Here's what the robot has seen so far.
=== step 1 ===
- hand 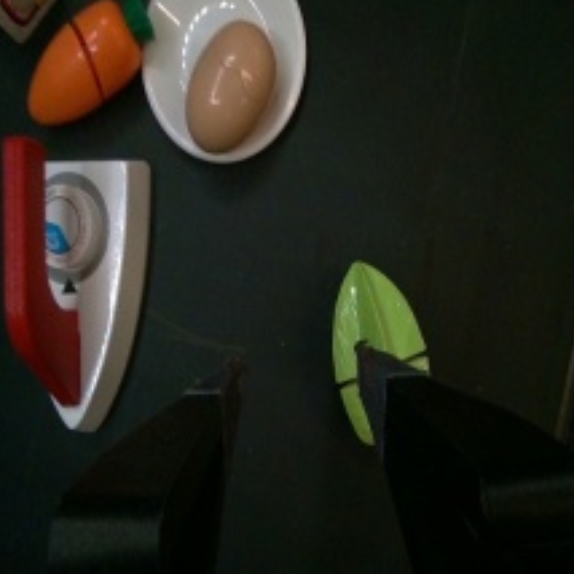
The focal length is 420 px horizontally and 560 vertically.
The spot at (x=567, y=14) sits 288 millimetres from the camera.
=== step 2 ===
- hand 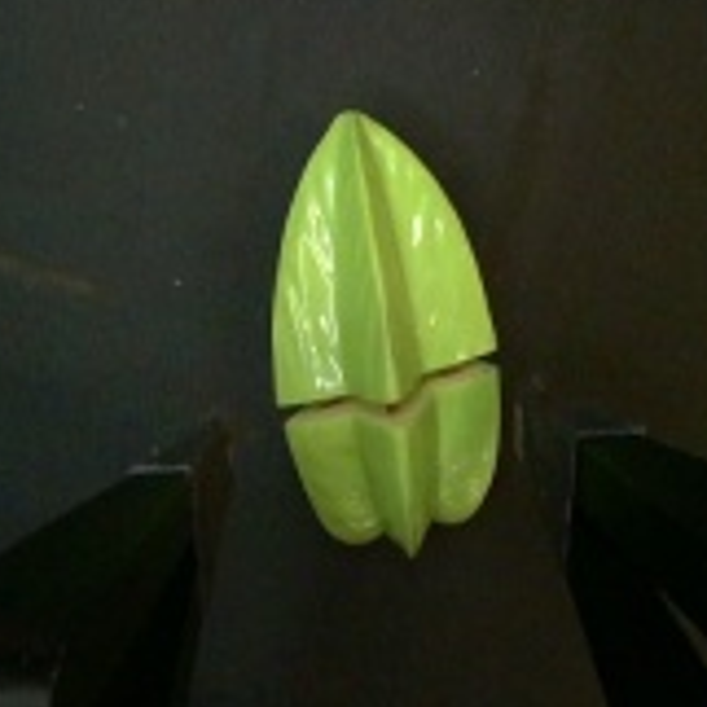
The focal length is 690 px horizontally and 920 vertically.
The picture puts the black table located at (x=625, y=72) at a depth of 178 millimetres.
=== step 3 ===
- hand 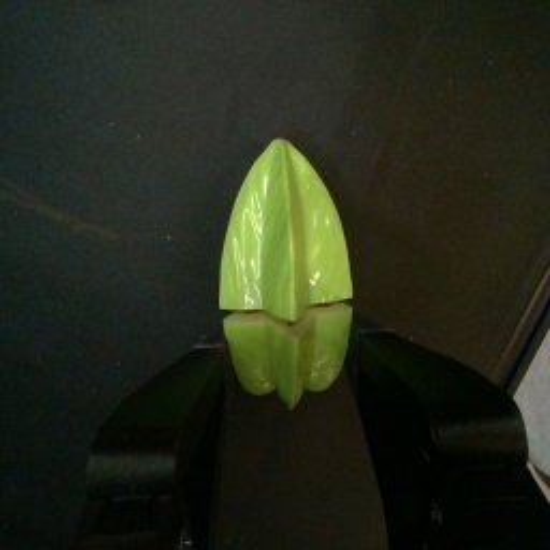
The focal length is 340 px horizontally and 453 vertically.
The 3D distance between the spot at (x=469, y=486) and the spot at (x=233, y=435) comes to 128 millimetres.
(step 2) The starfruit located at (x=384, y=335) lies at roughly 157 millimetres from the camera.
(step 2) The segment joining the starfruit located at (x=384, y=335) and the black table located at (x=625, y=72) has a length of 85 millimetres.
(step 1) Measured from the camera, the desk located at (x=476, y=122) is 282 millimetres away.
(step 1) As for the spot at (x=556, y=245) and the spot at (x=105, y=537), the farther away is the spot at (x=556, y=245).
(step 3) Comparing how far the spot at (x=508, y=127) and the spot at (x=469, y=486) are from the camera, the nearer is the spot at (x=469, y=486).
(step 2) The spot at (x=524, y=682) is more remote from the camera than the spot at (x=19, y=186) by 35 millimetres.
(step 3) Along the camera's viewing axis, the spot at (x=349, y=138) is 149 millimetres out.
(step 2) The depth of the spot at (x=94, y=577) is 87 millimetres.
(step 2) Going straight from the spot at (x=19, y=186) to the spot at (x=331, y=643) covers 130 millimetres.
